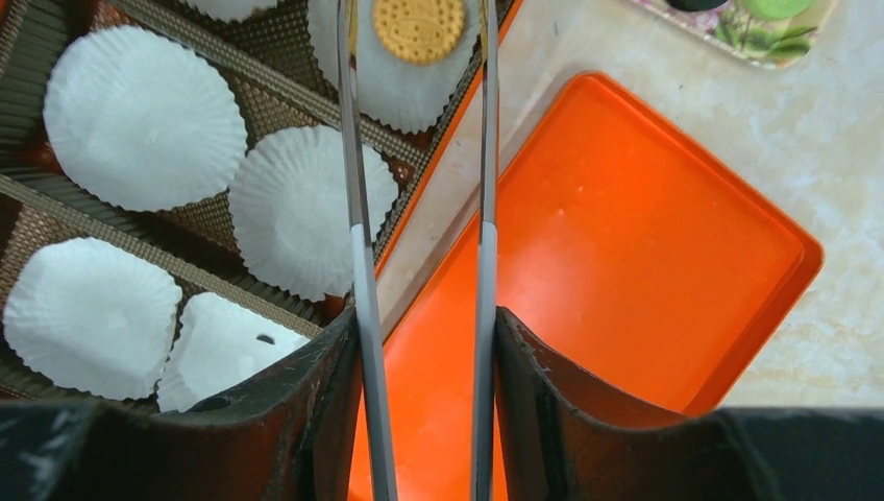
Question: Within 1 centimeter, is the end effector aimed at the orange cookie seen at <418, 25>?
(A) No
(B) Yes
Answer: (A) No

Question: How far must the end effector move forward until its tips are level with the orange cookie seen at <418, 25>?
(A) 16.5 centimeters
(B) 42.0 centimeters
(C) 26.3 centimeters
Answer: (A) 16.5 centimeters

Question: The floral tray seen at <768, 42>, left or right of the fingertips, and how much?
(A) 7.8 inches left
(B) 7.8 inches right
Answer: (B) 7.8 inches right

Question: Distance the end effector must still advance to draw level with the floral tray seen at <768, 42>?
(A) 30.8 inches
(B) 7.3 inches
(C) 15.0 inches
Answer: (B) 7.3 inches

